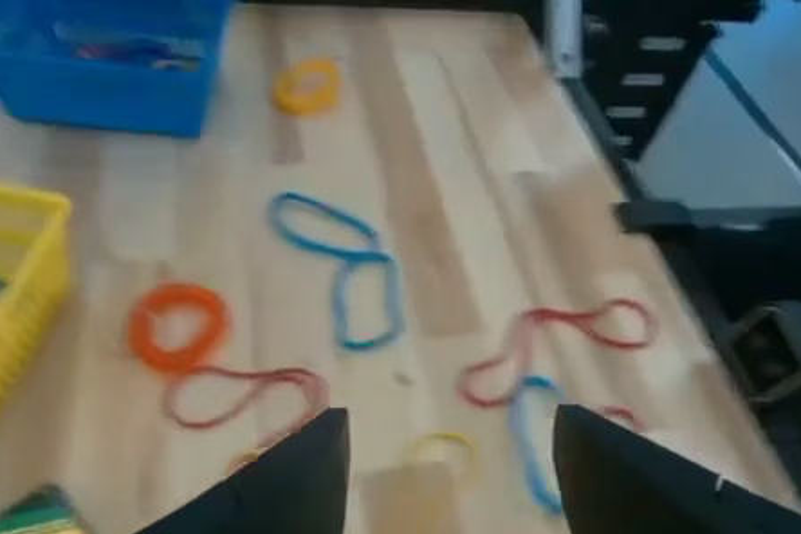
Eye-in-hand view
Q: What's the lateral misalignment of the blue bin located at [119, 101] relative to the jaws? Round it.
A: 0.20 m to the left
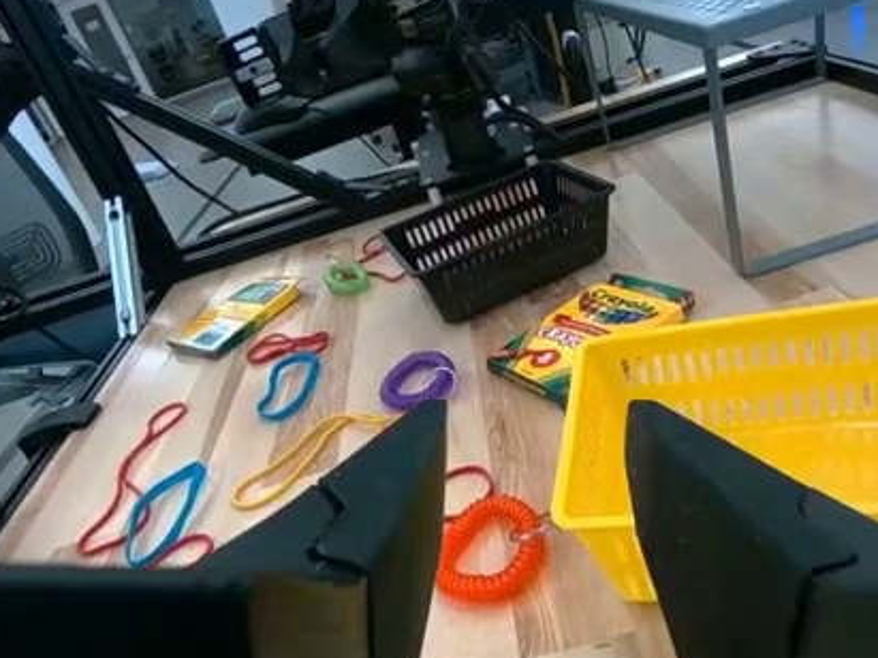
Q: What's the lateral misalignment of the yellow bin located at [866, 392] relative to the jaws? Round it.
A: 0.16 m to the right
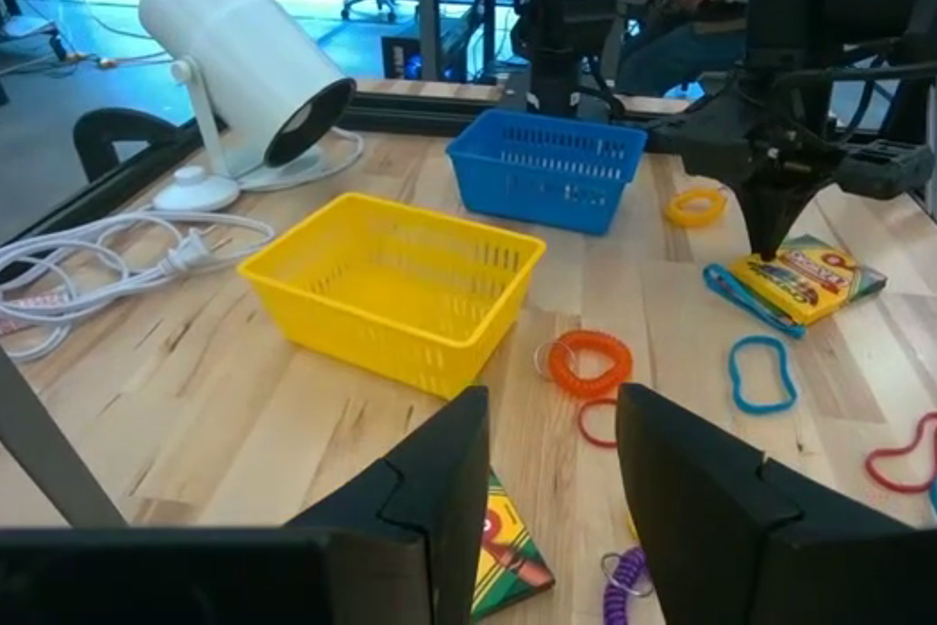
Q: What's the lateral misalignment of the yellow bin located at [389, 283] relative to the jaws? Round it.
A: 0.10 m to the left
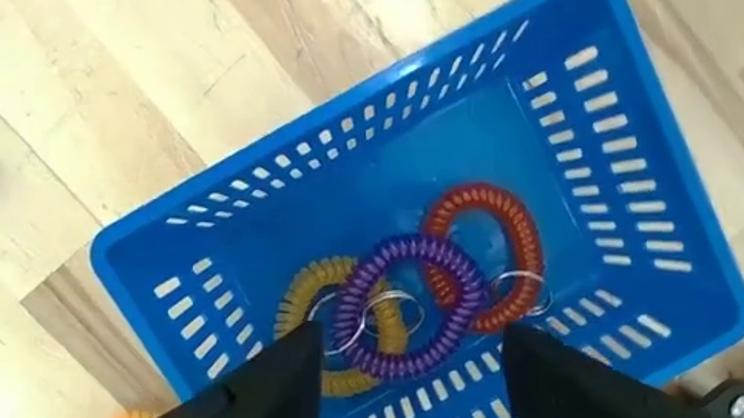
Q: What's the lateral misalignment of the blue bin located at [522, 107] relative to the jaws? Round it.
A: 0.05 m to the right
